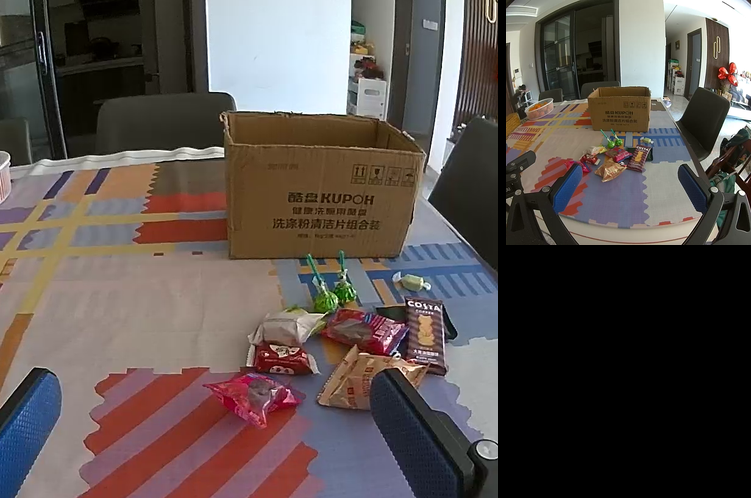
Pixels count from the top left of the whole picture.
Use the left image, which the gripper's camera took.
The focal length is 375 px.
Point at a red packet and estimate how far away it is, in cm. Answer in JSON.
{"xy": [280, 359], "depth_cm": 31.3}
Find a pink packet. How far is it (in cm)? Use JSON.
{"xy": [254, 397], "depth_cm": 26.0}
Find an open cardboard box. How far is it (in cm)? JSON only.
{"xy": [321, 191], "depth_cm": 40.1}
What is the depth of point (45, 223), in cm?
56.5
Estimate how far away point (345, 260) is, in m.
0.457
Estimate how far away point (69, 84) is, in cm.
313.5
